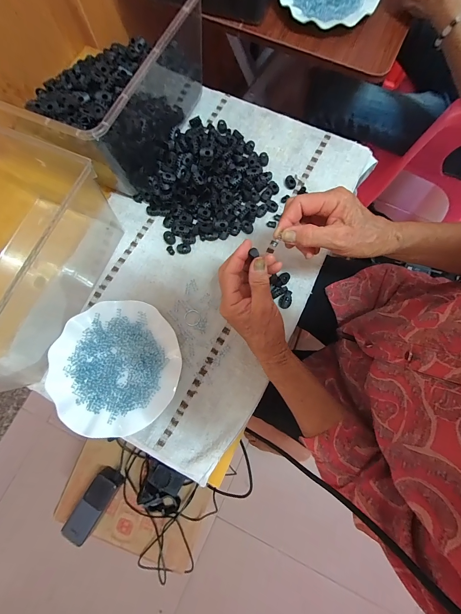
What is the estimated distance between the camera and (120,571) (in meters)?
1.312

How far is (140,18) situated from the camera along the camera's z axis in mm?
557

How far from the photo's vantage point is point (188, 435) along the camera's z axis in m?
0.378

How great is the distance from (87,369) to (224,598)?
1216 millimetres

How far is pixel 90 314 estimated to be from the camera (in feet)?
1.310

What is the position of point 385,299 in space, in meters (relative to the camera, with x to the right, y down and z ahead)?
(0.252, -0.013, 0.441)

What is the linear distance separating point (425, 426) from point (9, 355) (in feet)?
1.763

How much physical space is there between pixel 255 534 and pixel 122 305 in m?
0.793

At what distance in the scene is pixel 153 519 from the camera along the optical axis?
0.583 metres

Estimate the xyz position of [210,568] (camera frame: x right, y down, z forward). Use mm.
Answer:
(-80, 1060, 1097)

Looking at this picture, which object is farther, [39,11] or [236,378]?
[39,11]

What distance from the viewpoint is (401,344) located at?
312 mm

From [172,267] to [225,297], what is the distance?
15.4 cm

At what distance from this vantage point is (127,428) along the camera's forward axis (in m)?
0.365

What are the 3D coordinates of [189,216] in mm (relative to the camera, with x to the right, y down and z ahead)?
(-66, -146, 436)

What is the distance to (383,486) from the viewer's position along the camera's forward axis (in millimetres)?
288

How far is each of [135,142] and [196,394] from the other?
1.236 feet

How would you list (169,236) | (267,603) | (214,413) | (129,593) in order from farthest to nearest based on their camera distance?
(129,593) > (267,603) > (169,236) > (214,413)

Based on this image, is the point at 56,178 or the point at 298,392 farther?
the point at 56,178

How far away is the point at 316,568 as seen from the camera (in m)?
0.760

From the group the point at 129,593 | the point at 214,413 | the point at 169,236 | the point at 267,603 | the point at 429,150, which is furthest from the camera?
the point at 129,593

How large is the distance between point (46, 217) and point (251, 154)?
367mm

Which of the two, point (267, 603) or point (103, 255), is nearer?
point (103, 255)
